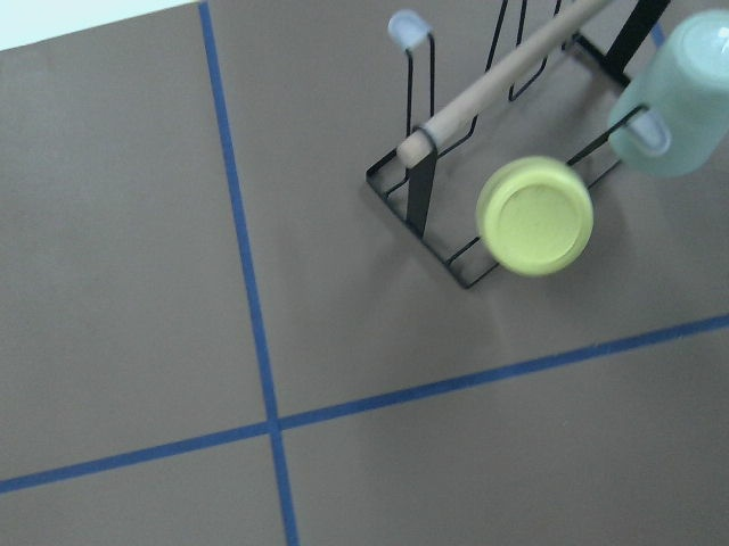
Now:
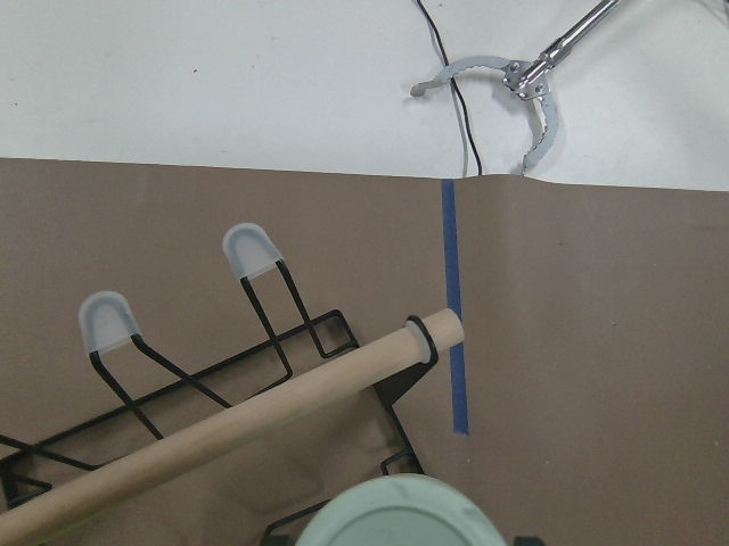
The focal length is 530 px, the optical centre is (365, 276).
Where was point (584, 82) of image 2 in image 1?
out of view
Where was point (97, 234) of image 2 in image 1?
[346, 37]
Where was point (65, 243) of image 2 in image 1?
[326, 49]
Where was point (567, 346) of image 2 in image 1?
hidden
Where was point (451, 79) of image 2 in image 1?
out of view
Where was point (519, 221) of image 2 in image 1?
out of view
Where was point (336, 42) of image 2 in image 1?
out of view
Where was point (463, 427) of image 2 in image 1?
hidden
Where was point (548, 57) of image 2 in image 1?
out of view
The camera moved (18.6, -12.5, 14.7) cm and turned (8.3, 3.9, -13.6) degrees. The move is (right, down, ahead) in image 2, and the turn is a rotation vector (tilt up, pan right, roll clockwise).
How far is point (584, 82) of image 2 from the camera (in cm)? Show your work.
In image 1: out of view, so can't triangulate
Depth by eye: about 61.1 cm
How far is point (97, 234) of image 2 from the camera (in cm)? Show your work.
In image 1: (346, 37)
Lens distortion: small
Without the rotation = (346, 37) rotated by (-8.3, -3.9, 13.6) degrees = (357, 121)
Parallax in x = 357 - 97 = 260 px
Pixels from centre = 357 - 365 = -8 px
Depth = (focal length * move right - pixels from centre * move ahead) / parallax = (530 * 18.6 - (-8) * 14.7) / 260 = (9858 - (-117.6)) / 260 = 9975.6 / 260 = 38.4 cm
